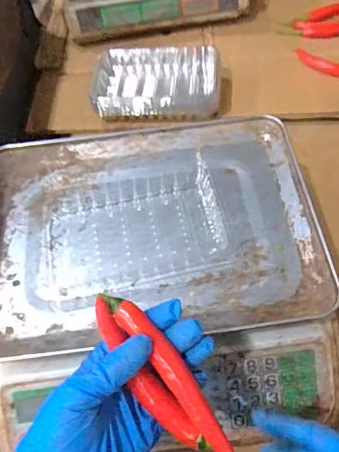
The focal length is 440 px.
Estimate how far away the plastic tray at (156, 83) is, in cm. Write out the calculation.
Opposite edges: (91, 84), (220, 83)
True size ≈ 19.9 cm
Size in pixels = √((220 − 91)² + (84 − 83)²) = 129 px
Depth = focal length × true size / size in pixels = 440 × 19.9 / 129 = 67.9 cm
